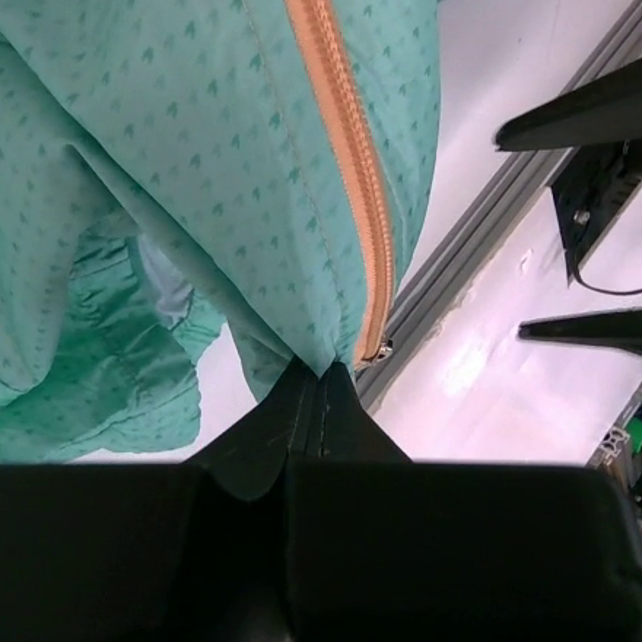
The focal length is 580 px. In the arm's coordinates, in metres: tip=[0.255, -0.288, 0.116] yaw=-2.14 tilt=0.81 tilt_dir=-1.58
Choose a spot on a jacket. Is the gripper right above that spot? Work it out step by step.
Jacket: pixel (97, 140)
Spot straight below the gripper: (151, 255)
Error right in the picture ≈ -0.036 m
Error up in the picture ≈ 0.059 m
Picture right, in the arm's axes = (cos(yaw), sin(yaw)) = (cos(-2.14), sin(-2.14)) = (-0.539, -0.842)
Picture up, in the arm's axes = (-sin(yaw), cos(yaw)) = (0.842, -0.539)
Move = error right × picture right + error up × picture up = -0.036 × (-0.539, -0.842) + 0.059 × (0.842, -0.539) = (0.069, -0.001) m
New position = tip + move = (0.255, -0.288) + (0.069, -0.001) = (0.324, -0.289) m
Length of the move = √(0.069² + (-0.001)²) = 0.069 m
Lined up (within 0.02 m)? 0.069 ≥ 0.02, so no
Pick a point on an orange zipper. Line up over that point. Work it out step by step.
Orange zipper: pixel (347, 169)
Spot straight below the gripper: (151, 255)
Error right in the picture ≈ -0.002 m
Error up in the picture ≈ 0.056 m
Picture right, in the arm's axes = (cos(yaw), sin(yaw)) = (cos(-2.14), sin(-2.14)) = (-0.539, -0.842)
Picture up, in the arm's axes = (-sin(yaw), cos(yaw)) = (0.842, -0.539)
Move = error right × picture right + error up × picture up = -0.002 × (-0.539, -0.842) + 0.056 × (0.842, -0.539) = (0.048, -0.029) m
New position = tip + move = (0.255, -0.288) + (0.048, -0.029) = (0.303, -0.317) m
Length of the move = √(0.048² + (-0.029)²) = 0.056 m
Lined up to begin with (within 0.02 m)? 0.056 ≥ 0.02, so no
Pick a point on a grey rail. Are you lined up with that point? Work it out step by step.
Grey rail: pixel (483, 248)
Spot straight below the gripper: (151, 255)
Error right in the picture ≈ 0.222 m
Error up in the picture ≈ -0.059 m
Picture right, in the arm's axes = (cos(yaw), sin(yaw)) = (cos(-2.14), sin(-2.14)) = (-0.539, -0.842)
Picture up, in the arm's axes = (-sin(yaw), cos(yaw)) = (0.842, -0.539)
Move = error right × picture right + error up × picture up = 0.222 × (-0.539, -0.842) + (-0.059) × (0.842, -0.539) = (-0.169, -0.155) m
New position = tip + move = (0.255, -0.288) + (-0.169, -0.155) = (0.086, -0.443) m
Length of the move = √((-0.169)² + (-0.155)²) = 0.229 m
Lined up (within 0.02 m)? 0.229 ≥ 0.02, so no
